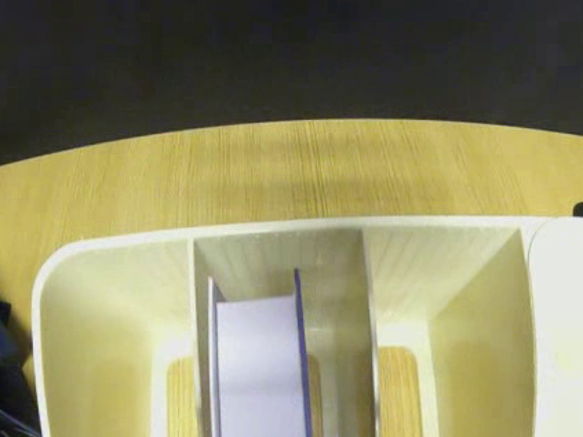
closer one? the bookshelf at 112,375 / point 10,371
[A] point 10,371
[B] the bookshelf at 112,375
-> B
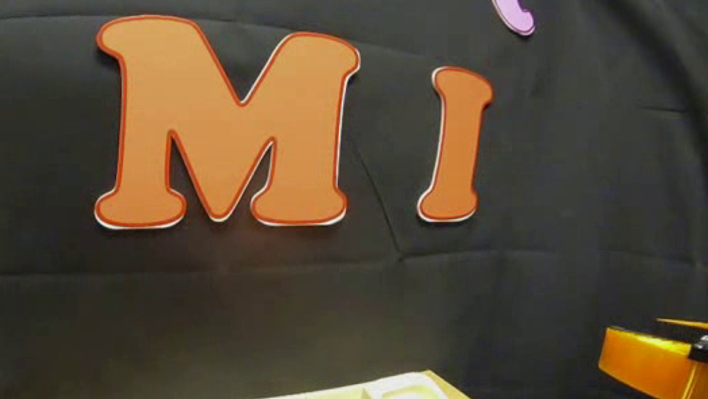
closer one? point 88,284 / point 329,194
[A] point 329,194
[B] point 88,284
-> B
